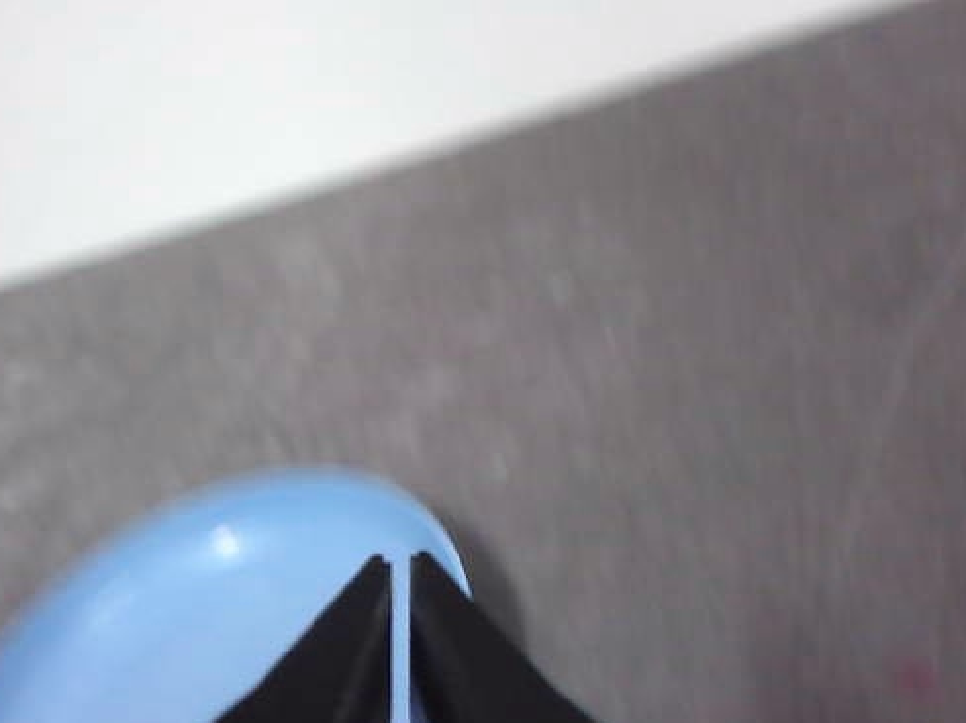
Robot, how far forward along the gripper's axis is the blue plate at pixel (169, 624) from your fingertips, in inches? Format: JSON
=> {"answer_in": 6.7}
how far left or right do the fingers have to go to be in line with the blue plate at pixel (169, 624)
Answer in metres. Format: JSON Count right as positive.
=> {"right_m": -0.085}
